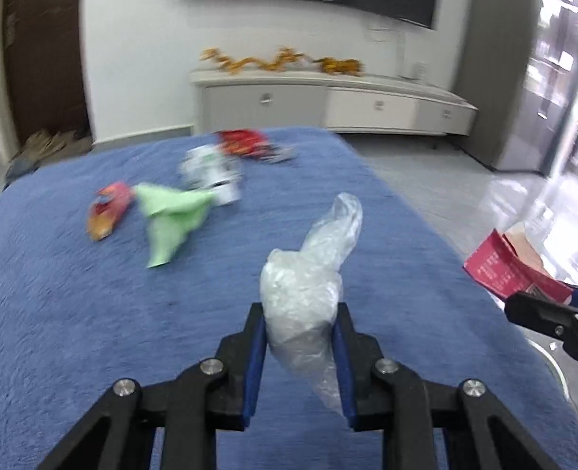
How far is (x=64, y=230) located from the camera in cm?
25.4

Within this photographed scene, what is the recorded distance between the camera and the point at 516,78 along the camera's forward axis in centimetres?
124.1

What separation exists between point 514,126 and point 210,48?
6.159ft

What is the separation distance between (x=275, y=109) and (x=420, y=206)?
804mm

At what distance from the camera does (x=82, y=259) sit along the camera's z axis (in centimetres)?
22.8

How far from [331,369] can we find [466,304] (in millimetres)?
182

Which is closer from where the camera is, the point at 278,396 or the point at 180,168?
the point at 278,396

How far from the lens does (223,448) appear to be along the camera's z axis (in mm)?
132

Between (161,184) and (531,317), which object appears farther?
(161,184)

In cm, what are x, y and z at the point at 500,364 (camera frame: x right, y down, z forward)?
(16.9, 10.5, 17.3)

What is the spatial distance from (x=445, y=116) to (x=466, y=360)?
189.6 centimetres

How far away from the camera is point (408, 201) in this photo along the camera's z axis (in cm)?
122.9

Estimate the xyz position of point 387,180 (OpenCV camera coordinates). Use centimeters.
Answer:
(48.4, -27.0, 136.4)

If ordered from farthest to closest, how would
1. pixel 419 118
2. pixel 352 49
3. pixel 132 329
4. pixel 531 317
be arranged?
pixel 419 118, pixel 352 49, pixel 132 329, pixel 531 317

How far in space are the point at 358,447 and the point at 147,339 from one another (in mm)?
156

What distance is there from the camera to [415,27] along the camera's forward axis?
4.654 feet

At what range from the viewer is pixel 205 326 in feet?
0.64

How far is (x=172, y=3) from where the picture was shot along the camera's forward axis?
1.00 m

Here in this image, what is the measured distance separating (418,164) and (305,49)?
0.92 meters

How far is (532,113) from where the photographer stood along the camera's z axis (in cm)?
137.2

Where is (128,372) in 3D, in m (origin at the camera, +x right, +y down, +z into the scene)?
(-0.109, 0.092, 0.160)

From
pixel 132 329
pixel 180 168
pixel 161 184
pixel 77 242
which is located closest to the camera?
pixel 132 329

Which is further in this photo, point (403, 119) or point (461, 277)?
point (403, 119)
